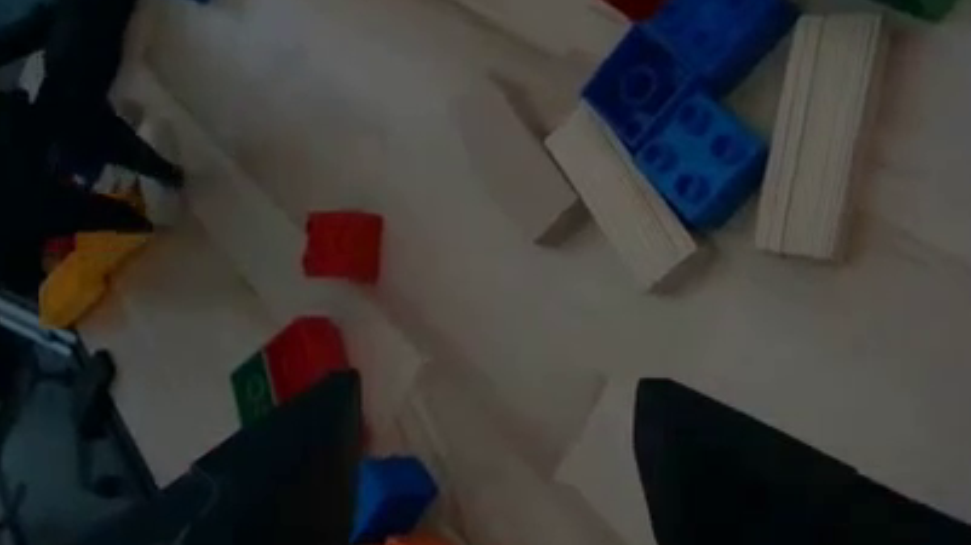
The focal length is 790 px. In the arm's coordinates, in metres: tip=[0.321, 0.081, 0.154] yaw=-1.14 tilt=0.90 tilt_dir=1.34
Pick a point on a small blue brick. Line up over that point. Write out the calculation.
Small blue brick: pixel (703, 153)
Where the gripper would land: (879, 391)
Error right in the image ≈ -0.040 m
Error up in the image ≈ 0.074 m
Image right, in the arm's axes = (cos(yaw), sin(yaw)) = (cos(-1.14), sin(-1.14)) = (0.418, -0.909)
Image up, in the arm's axes = (-sin(yaw), cos(yaw)) = (0.909, 0.418)
Move = error right · image right + error up · image up = -0.040 · (0.418, -0.909) + 0.074 · (0.909, 0.418) = (0.051, 0.067) m
New position = tip + move = (0.321, 0.081) + (0.051, 0.067) = (0.372, 0.148) m
Distance to move = √(0.051² + 0.067²) = 0.084 m
Lined up before the move (within 0.02 m)? 0.084 ≥ 0.02, so no
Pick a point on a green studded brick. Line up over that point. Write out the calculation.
Green studded brick: pixel (250, 379)
Where the gripper would land: (879, 391)
Error right in the image ≈ -0.276 m
Error up in the image ≈ 0.003 m
Image right, in the arm's axes = (cos(yaw), sin(yaw)) = (cos(-1.14), sin(-1.14)) = (0.418, -0.909)
Image up, in the arm's axes = (-sin(yaw), cos(yaw)) = (0.909, 0.418)
Move = error right · image right + error up · image up = -0.276 · (0.418, -0.909) + 0.003 · (0.909, 0.418) = (-0.113, 0.252) m
New position = tip + move = (0.321, 0.081) + (-0.113, 0.252) = (0.208, 0.333) m
Distance to move = √((-0.113)² + 0.252²) = 0.276 m
Lined up before the move (within 0.02 m)? 0.276 ≥ 0.02, so no
